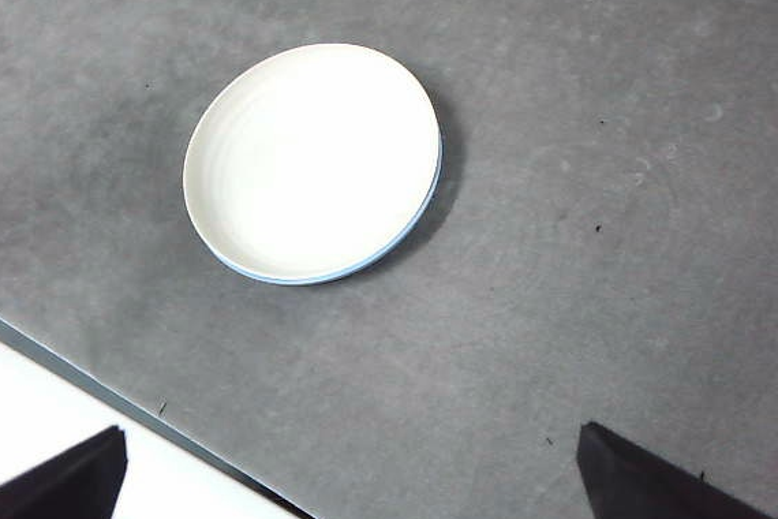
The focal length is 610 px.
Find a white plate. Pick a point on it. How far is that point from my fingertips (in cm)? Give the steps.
Where the fingertips would meet: pixel (357, 443), depth ≈ 12.3 cm
White plate: pixel (311, 164), depth ≈ 49.1 cm
Forward = object depth - fingertip depth = 49.1 - 12.3 = 36.8 cm
Right of the fingertips ≈ -3.3 cm
Down from the fingertips ≈ -13.4 cm
Distance = √(forward² + right² + down²) = √(36.8² + (-3.3)² + (-13.4)²) = 39.3 cm
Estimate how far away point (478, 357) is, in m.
0.401
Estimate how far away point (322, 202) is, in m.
0.471
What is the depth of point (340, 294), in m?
0.447
